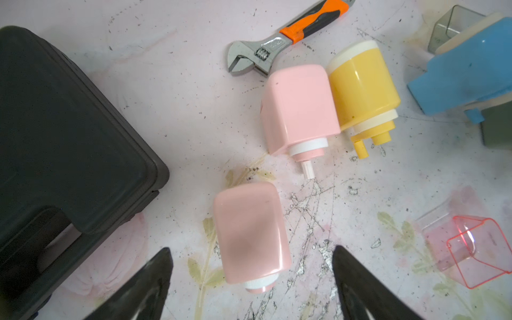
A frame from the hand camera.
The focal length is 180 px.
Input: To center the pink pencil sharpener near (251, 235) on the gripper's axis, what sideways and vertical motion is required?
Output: Left: 1 millimeter, down: 22 millimeters.
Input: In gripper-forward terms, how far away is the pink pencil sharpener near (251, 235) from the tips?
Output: 32 millimeters.
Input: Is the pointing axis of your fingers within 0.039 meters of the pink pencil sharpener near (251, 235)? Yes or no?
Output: Yes.
